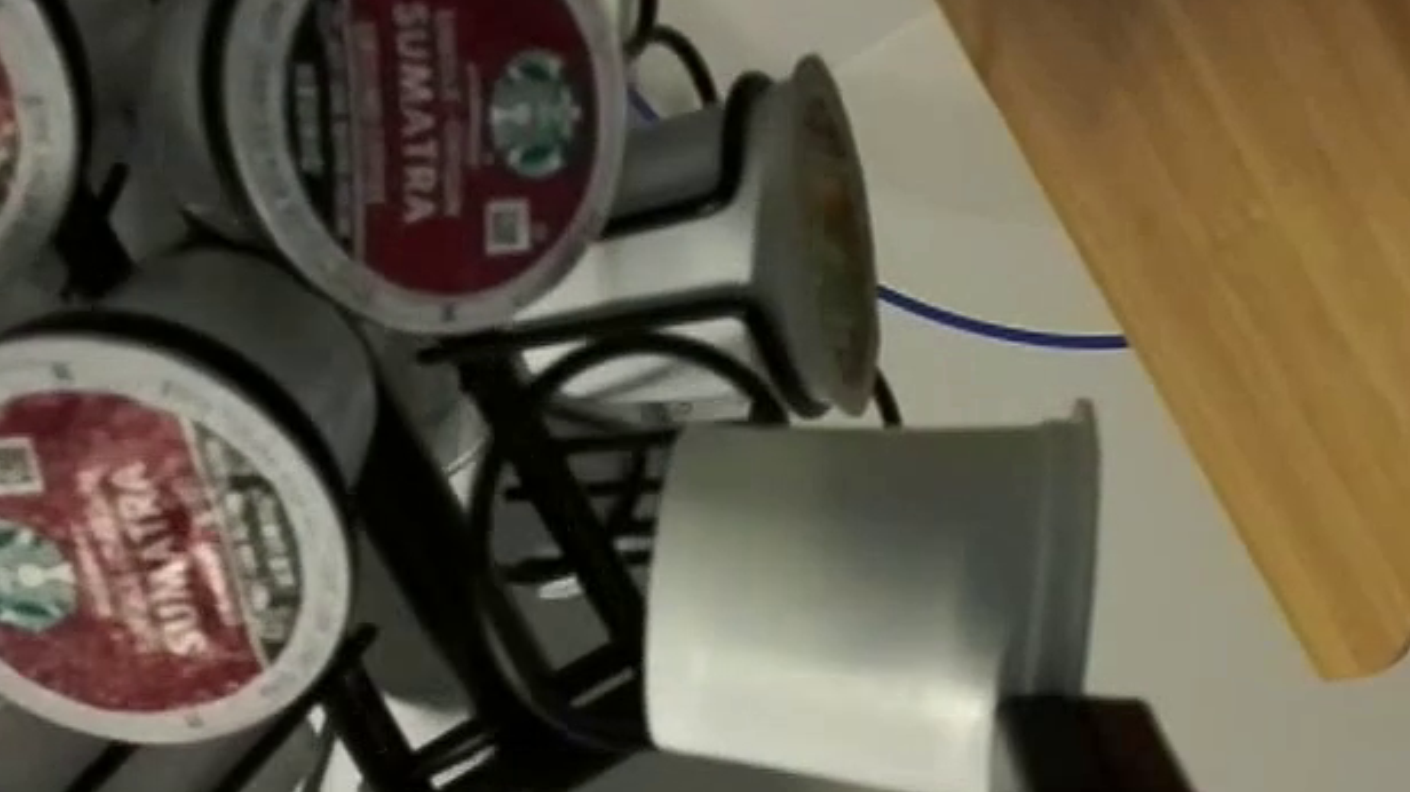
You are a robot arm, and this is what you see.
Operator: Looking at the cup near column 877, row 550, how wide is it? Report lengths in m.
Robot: 0.047 m
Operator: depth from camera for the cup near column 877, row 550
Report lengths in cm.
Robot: 17.6 cm
